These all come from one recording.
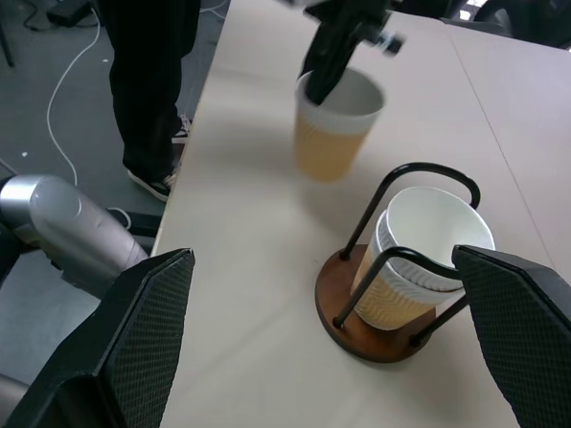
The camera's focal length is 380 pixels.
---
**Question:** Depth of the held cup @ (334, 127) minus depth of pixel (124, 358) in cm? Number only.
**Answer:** 24.1

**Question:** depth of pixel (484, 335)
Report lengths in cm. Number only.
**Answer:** 8.8

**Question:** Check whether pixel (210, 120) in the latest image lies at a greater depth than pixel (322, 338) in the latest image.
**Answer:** yep

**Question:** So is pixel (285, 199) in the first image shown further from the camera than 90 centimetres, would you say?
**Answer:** nope

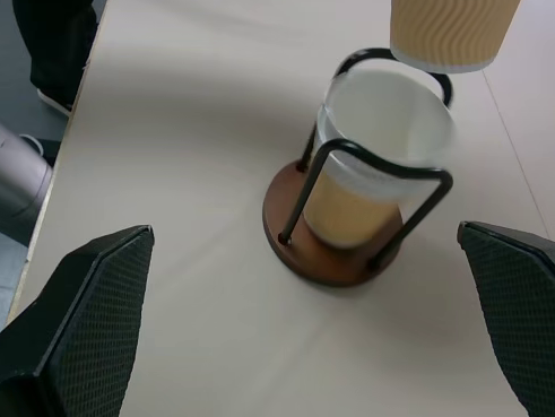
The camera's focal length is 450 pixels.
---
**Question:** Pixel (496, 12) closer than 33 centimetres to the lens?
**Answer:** yep

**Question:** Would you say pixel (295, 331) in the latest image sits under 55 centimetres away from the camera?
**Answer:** yep

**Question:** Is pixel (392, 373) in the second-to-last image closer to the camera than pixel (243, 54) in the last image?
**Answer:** yep

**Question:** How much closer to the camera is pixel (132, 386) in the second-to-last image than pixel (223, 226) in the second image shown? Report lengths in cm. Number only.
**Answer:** 25.3

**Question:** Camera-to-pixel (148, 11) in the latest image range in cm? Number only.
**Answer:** 40.6

